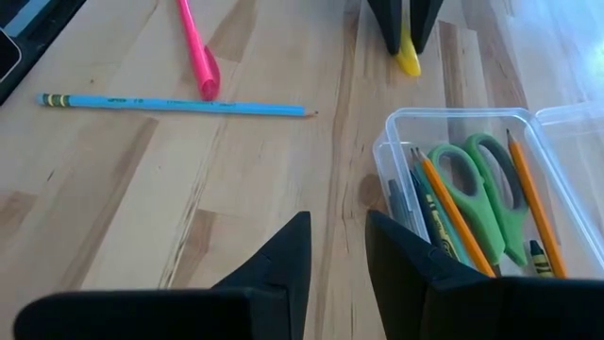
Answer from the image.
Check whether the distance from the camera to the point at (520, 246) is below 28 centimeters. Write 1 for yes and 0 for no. 1
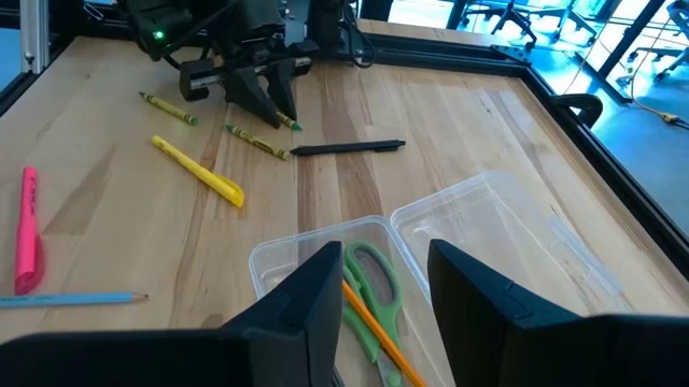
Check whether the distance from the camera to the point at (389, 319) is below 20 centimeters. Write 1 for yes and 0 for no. 0
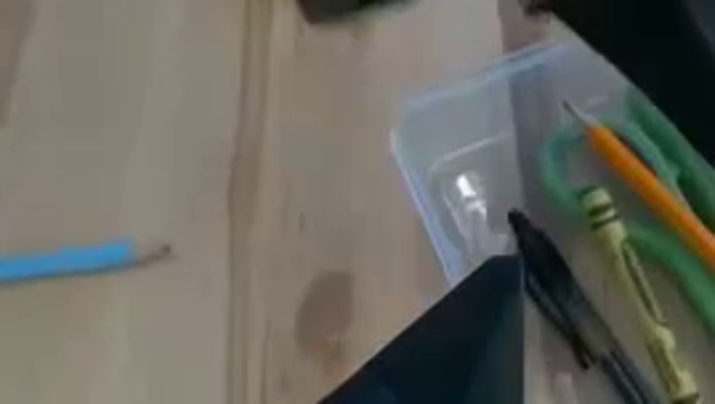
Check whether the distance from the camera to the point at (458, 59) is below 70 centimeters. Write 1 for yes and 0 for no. 1
